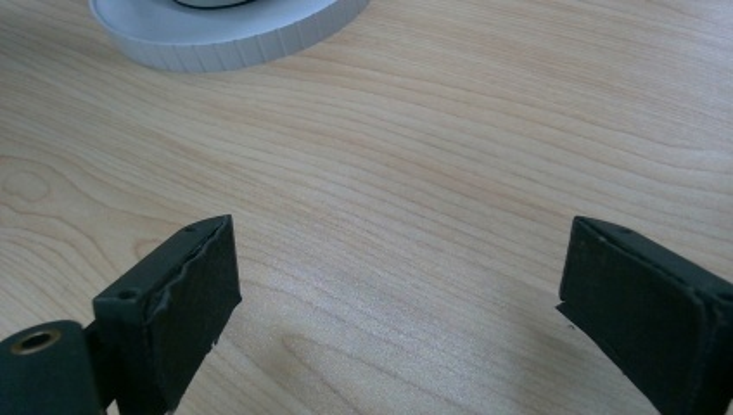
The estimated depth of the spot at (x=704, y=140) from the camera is 13.9 cm.
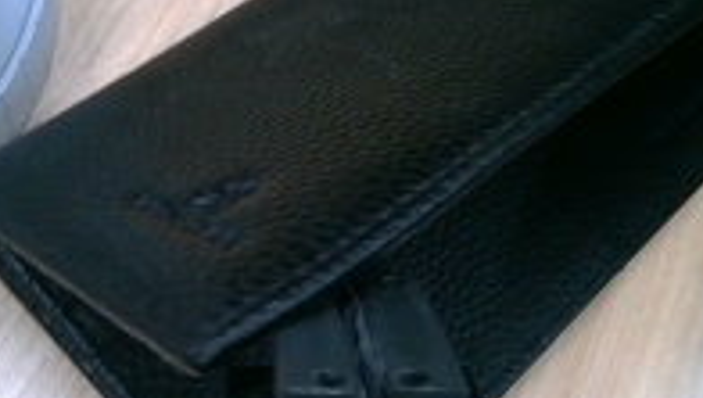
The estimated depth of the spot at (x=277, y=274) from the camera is 8.9 cm.
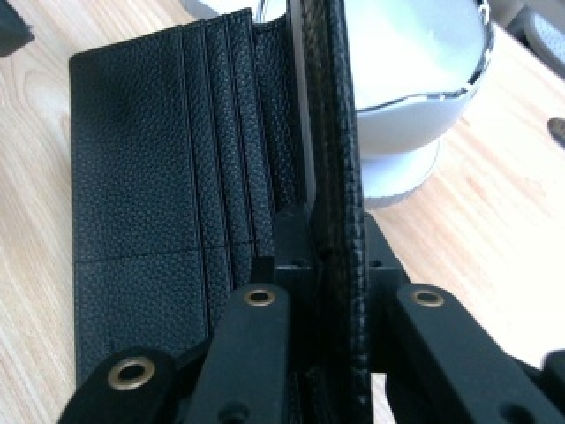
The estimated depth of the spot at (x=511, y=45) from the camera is 42.7 cm.
